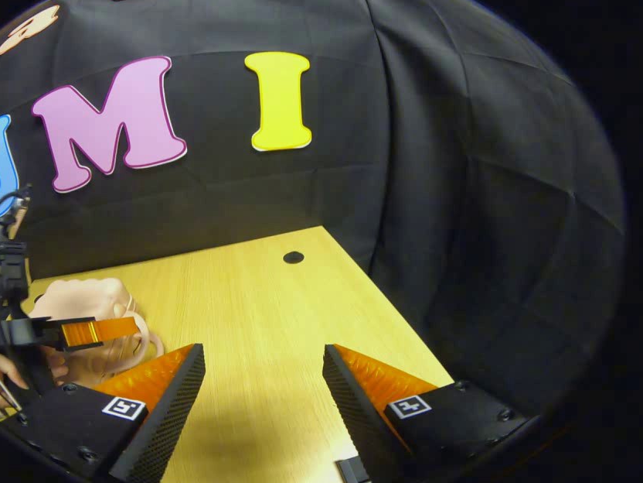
Question: Tell me the distance from the camera to the closed suitcase at pixel 90,305.
Answer: about 28.1 centimeters

Question: Tell me the distance from the camera to point 271,367.
Answer: about 36.5 centimeters

Question: Tell me the distance from the camera to point 245,104.
Answer: about 47.4 centimeters

Question: Tell me the distance from the camera to point 274,285.
Answer: about 56.5 centimeters

Question: Tell me the distance from the camera to point 93,392.
Answer: about 4.5 centimeters

Question: Tell me the distance from the camera to point 135,159.
Answer: about 40.5 centimeters

Question: Give the depth of point 280,107 relative to the camera.
Answer: about 52.2 centimeters

Question: camera to point 168,370 distance pls
Answer: about 9.2 centimeters

